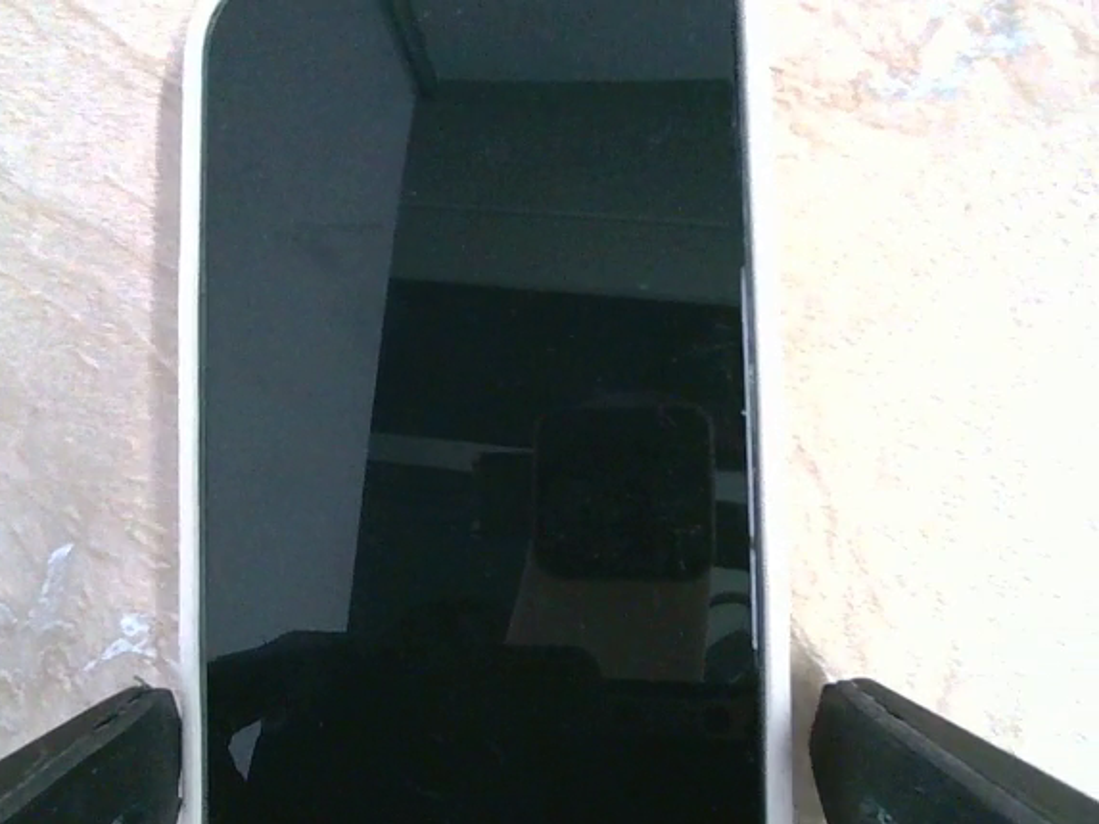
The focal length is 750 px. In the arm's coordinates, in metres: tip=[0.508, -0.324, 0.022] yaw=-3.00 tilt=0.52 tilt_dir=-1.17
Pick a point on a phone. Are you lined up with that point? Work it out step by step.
Phone: pixel (488, 612)
Spot straight below the gripper: (498, 726)
Error right in the image ≈ -0.001 m
Error up in the image ≈ 0.014 m
Image right, in the arm's axes = (cos(yaw), sin(yaw)) = (cos(-3.00), sin(-3.00)) = (-0.990, -0.141)
Image up, in the arm's axes = (-sin(yaw), cos(yaw)) = (0.141, -0.990)
Move = error right × image right + error up × image up = -0.001 × (-0.990, -0.141) + 0.014 × (0.141, -0.990) = (0.003, -0.014) m
Target = tip + move = (0.508, -0.324) + (0.003, -0.014) = (0.511, -0.338) m
Length of the move = √(0.003² + (-0.014)²) = 0.014 m
Lined up (within 0.02 m)? 0.014 < 0.02, so yes
